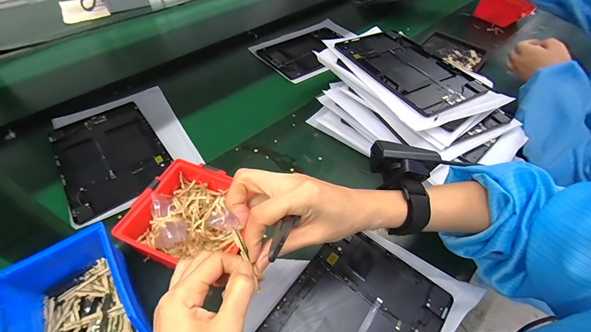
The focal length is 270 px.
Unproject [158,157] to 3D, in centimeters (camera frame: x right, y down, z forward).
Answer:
(-23.2, -1.5, 46.6)

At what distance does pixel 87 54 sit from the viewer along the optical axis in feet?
2.680

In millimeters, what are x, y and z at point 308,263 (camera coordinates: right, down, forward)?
(17, 123, 344)

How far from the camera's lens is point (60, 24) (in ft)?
2.543

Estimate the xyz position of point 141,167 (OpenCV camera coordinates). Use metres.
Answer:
(-0.255, 0.003, 0.455)

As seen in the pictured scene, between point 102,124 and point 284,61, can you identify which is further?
point 284,61

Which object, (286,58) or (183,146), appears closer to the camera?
(183,146)

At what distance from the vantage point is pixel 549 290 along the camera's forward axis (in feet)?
0.778

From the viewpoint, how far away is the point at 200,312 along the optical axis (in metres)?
0.193

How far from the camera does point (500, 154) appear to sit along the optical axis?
1.470 feet

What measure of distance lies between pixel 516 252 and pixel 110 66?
1088 millimetres

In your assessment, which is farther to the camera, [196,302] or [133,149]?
[133,149]

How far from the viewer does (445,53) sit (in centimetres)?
67.7

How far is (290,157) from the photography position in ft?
1.531

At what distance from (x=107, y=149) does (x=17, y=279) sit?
24.5 centimetres

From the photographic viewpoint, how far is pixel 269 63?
0.663 m

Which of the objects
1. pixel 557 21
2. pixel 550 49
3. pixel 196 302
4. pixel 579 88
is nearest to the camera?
pixel 196 302

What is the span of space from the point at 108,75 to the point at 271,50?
1.857 ft

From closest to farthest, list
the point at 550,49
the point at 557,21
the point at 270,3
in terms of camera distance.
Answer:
1. the point at 550,49
2. the point at 557,21
3. the point at 270,3

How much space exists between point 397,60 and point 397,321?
0.423 metres

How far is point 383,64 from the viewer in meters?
0.486

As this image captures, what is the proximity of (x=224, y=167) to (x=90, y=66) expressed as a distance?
2.312ft

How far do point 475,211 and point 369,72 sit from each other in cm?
29.1
